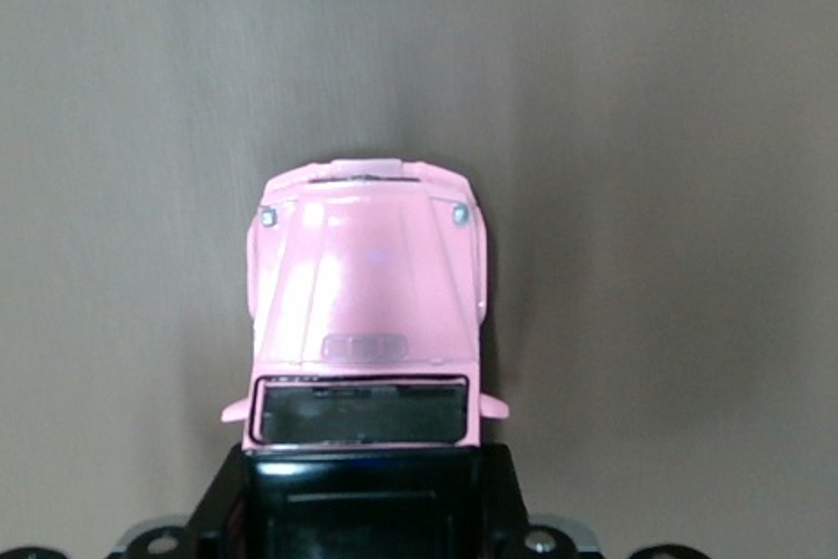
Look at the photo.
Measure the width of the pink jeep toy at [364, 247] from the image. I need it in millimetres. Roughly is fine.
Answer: 48
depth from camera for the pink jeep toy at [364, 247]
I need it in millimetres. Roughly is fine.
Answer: 138
